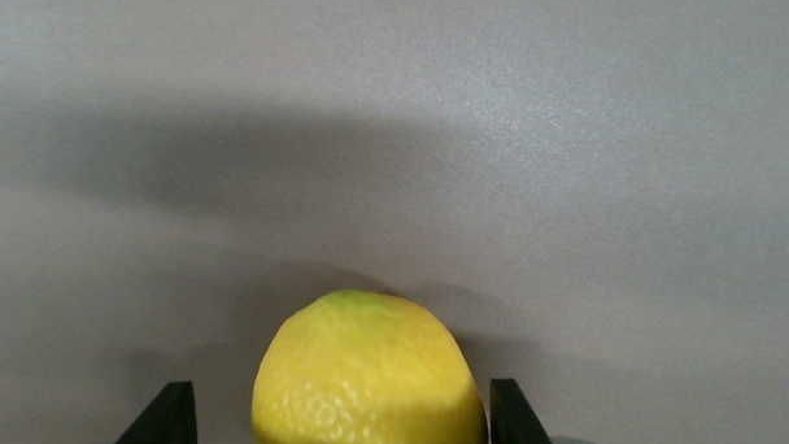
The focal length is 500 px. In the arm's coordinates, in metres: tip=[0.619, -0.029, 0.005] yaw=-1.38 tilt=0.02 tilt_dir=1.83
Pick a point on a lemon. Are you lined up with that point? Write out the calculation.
Lemon: pixel (369, 417)
Where the gripper would land: (343, 387)
Offset right in the image ≈ 0.010 m
Offset up in the image ≈ 0.015 m, ignoring height (the point only appears below the landing spot because of the viewpoint)
Image right, in the arm's axes = (cos(yaw), sin(yaw)) = (cos(-1.38), sin(-1.38)) = (0.190, -0.982)
Image up, in the arm's axes = (-sin(yaw), cos(yaw)) = (0.982, 0.190)
Move = offset right * image right + offset up * image up = 0.010 * (0.190, -0.982) + 0.015 * (0.982, 0.190) = (0.017, -0.007) m
Goal = tip + move = (0.619, -0.029) + (0.017, -0.007) = (0.636, -0.036) m
Length of the move = sqrt(0.017^2 + (-0.007)^2) = 0.018 m
Lined up (within 0.02 m)? 0.018 < 0.02, so yes
